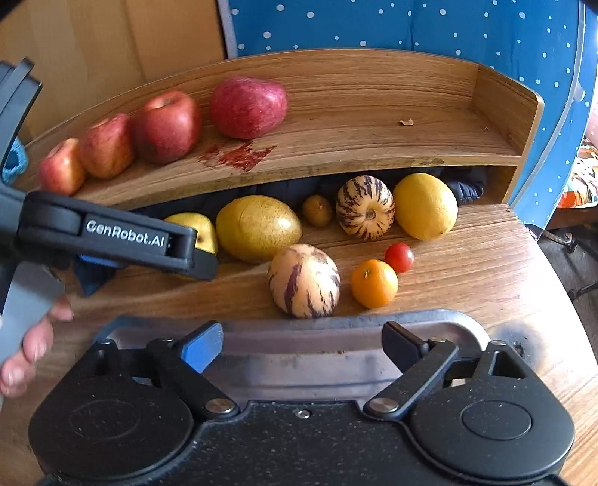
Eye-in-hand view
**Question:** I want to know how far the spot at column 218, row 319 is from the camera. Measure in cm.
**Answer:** 20.8cm

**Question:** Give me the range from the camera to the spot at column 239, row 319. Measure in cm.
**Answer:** 20.7cm

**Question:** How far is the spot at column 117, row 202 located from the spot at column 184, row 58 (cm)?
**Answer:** 16.3cm

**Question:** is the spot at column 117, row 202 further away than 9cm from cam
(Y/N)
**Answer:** Y

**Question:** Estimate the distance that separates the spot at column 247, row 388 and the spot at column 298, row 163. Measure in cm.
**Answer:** 17.1cm

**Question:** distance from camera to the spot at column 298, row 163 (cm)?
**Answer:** 21.2cm

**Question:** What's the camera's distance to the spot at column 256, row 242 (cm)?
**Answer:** 20.7cm

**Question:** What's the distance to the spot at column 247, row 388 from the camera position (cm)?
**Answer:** 17.1cm

